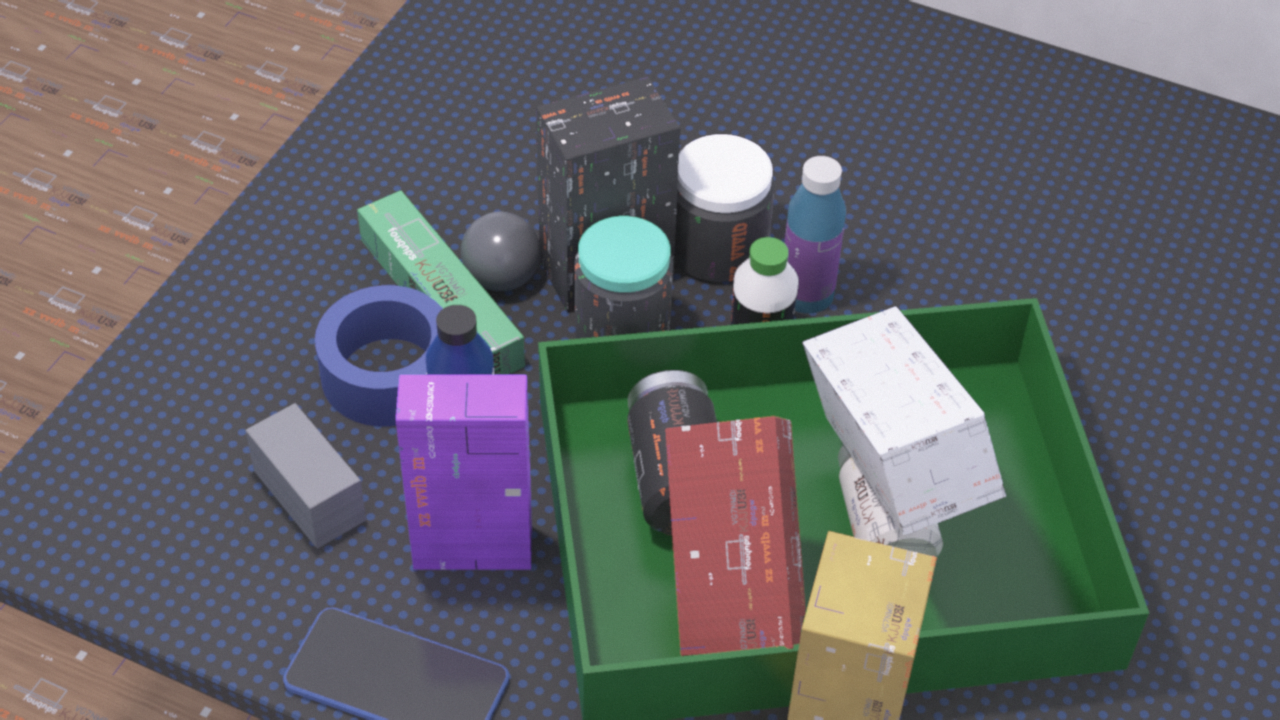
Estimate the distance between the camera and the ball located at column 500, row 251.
1.62 m
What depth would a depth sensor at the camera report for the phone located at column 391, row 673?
1.42 m
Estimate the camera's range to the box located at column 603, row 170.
1.55 m
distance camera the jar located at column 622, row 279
1.54 m
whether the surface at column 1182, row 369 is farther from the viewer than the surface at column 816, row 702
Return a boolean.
true
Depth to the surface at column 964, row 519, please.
1.53 m
